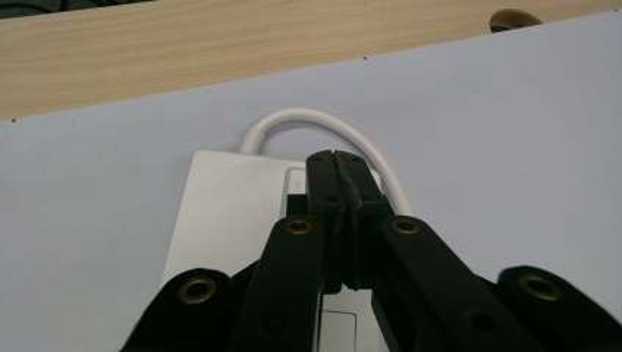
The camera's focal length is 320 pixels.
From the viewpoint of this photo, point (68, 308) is 13.6 cm away.
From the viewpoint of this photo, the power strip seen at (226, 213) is 13.2 cm away.
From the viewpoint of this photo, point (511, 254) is 16.0 cm away.
